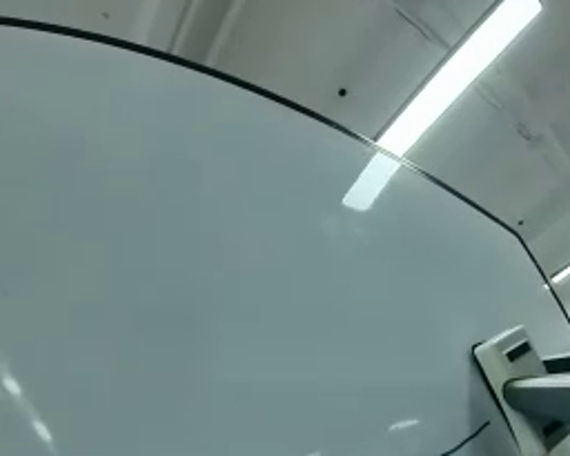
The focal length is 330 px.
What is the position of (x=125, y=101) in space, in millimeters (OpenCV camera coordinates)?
(-133, -114, 281)

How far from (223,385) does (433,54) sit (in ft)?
8.799

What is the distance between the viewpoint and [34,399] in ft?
0.342

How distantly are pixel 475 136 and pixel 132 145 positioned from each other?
3175mm

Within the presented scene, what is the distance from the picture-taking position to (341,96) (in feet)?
7.907

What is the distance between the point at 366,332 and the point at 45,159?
24.5 cm

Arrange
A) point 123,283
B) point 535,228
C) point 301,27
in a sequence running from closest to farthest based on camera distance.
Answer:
point 123,283
point 301,27
point 535,228

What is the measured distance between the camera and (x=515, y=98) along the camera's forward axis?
8.396ft

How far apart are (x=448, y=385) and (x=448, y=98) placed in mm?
1730

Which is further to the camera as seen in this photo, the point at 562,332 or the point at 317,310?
the point at 562,332

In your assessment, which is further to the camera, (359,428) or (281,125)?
(281,125)

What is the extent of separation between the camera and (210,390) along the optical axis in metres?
0.143

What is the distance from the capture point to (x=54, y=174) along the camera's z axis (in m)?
0.192

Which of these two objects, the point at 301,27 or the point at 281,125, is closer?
the point at 281,125

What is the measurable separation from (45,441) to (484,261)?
0.528 m

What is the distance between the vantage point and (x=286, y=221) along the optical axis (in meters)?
0.267

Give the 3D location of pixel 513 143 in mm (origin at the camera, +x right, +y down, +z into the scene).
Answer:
(2069, -886, 2863)

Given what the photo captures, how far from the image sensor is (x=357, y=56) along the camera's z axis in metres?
2.224

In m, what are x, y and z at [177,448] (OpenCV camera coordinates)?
(-0.047, 0.091, 0.117)

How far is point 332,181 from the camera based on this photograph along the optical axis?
0.355 meters

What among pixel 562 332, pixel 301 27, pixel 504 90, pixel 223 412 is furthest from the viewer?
pixel 504 90

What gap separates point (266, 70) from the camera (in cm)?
219.2

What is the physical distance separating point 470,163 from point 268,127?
3.167 metres
